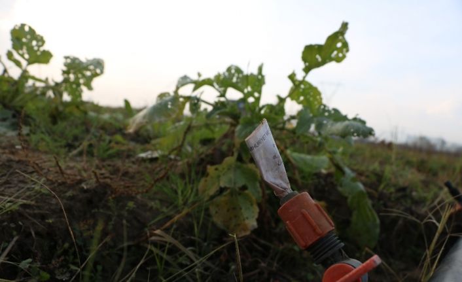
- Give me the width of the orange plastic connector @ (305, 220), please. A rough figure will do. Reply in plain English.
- Width-wise, the orange plastic connector @ (305, 220) comes in at 1 in.
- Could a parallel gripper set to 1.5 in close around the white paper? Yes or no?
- Yes
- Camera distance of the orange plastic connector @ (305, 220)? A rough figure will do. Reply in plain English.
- Seen from the camera, the orange plastic connector @ (305, 220) lies at a depth of 14 in.
